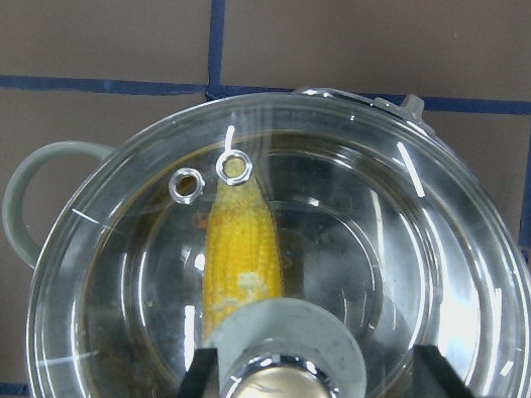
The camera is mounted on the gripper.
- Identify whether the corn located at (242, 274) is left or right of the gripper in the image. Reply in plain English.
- To line up with the corn located at (242, 274), the gripper must shift left.
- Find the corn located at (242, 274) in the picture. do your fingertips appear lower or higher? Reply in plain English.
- In the picture, the fingertips appear lower than the corn located at (242, 274).
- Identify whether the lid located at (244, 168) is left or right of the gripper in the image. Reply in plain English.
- To line up with the lid located at (244, 168), the gripper must shift left.
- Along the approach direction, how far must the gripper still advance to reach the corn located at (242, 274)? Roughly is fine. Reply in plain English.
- The approach depth from the fingertips to the corn located at (242, 274) is about 11 cm.
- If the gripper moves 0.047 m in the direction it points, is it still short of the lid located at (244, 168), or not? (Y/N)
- Y
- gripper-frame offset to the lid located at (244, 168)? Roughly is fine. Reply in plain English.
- The fingertips will meet the lid located at (244, 168) after a gripper-frame move of 3 cm to the left, 6 cm up and 9 cm forward.
